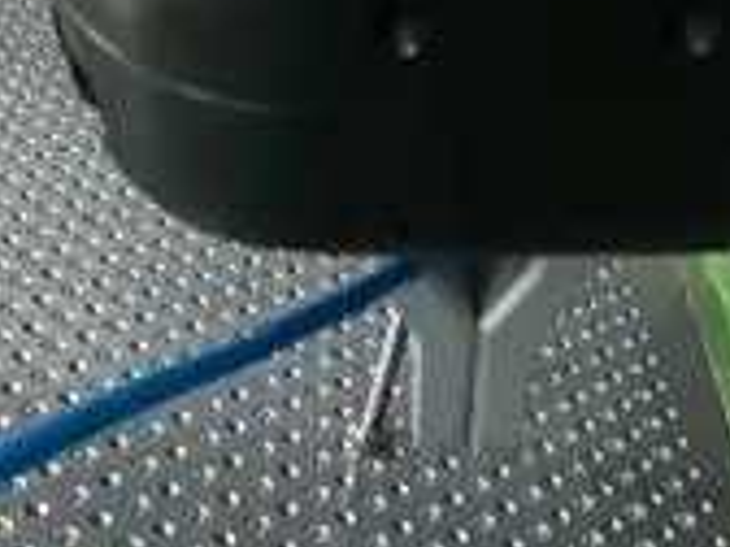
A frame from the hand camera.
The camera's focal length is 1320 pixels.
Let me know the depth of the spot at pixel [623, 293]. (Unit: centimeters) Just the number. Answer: 63.1
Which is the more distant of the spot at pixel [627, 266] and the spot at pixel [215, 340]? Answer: spot at pixel [627, 266]
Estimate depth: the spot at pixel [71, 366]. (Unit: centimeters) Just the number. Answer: 48.4
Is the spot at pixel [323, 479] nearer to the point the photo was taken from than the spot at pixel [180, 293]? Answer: Yes
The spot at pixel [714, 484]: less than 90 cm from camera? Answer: Yes
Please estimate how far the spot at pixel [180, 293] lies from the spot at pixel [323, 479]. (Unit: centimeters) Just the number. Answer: 12.1
